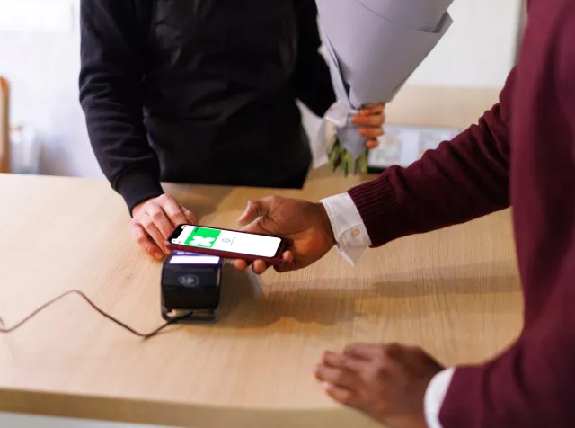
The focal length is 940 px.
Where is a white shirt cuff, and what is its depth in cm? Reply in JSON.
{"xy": [347, 227], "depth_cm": 115.8}
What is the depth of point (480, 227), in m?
1.304
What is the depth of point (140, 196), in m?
1.296
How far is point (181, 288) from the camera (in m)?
1.050
